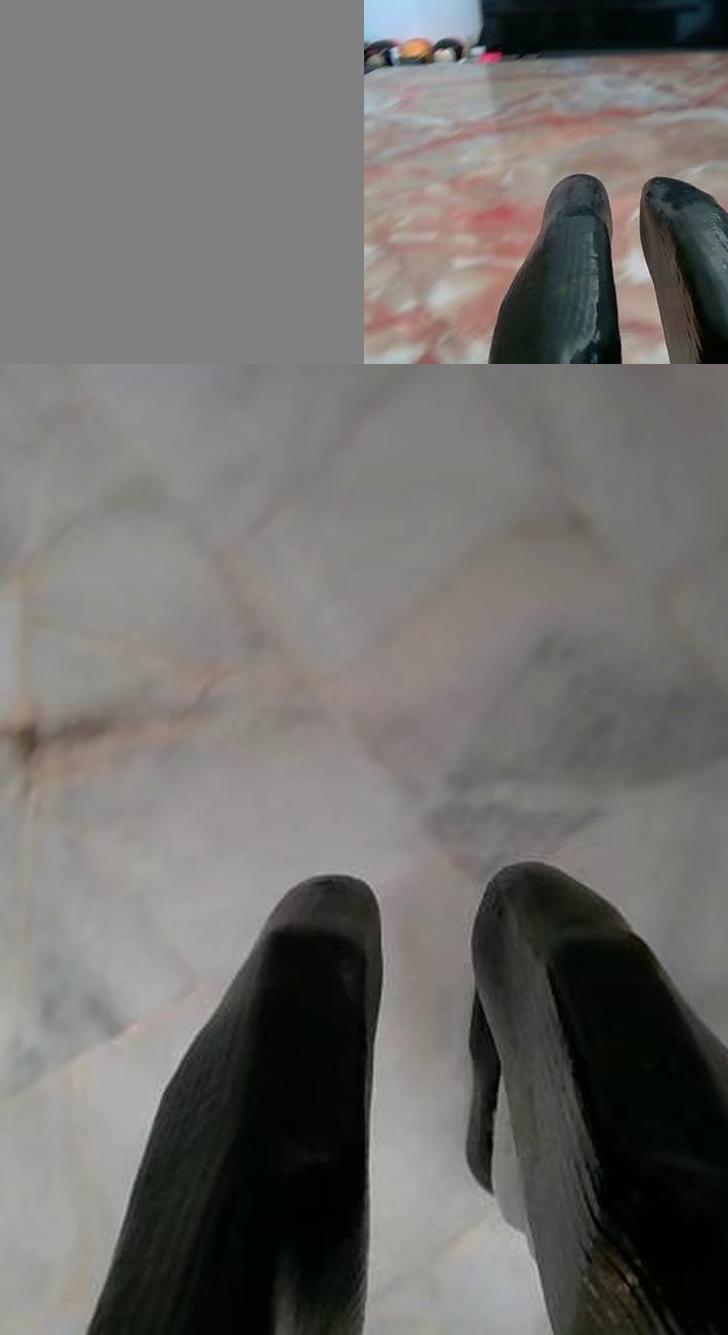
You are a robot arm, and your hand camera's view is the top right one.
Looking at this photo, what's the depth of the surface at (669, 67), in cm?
Approx. 84.0 centimetres.
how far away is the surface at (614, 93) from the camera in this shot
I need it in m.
Approx. 0.698 metres.
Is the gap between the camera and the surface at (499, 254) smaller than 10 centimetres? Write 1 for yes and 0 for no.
0
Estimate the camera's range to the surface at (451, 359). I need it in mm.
Approx. 257 millimetres.
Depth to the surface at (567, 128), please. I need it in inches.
Approx. 22.1 inches.
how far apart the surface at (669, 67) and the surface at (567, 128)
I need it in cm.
Approx. 37.0 centimetres.
